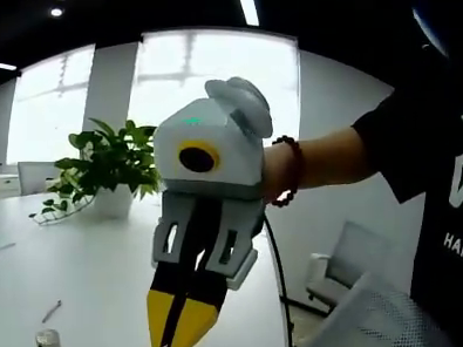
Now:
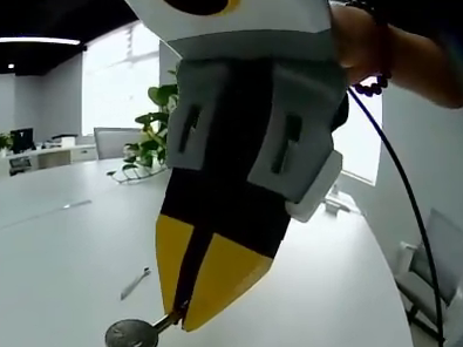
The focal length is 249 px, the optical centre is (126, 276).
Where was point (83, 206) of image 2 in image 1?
[10, 249]
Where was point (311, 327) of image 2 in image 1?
hidden
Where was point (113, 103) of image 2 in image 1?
[37, 133]
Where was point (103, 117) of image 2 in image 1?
[27, 146]
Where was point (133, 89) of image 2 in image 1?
[58, 120]
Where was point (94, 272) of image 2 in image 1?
[23, 305]
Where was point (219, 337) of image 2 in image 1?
[107, 343]
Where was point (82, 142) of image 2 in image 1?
[6, 171]
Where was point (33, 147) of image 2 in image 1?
out of view
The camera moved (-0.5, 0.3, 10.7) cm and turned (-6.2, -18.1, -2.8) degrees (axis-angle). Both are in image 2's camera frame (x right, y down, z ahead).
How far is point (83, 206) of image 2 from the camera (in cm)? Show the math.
Same point in image 1: (10, 249)
Lens distortion: too large to triangulate
Depth ~ 43.5 cm
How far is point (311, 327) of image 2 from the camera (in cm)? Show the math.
Same point in image 1: hidden, so can't triangulate
Depth ~ 17.1 cm
